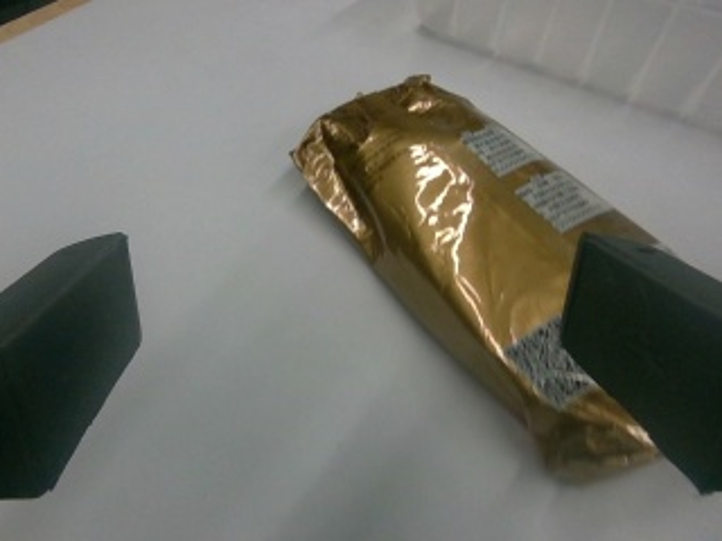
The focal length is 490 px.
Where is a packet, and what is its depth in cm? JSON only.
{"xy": [465, 215], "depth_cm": 17.1}
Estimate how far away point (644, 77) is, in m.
0.237
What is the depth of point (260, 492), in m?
0.146
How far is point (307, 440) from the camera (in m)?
0.155
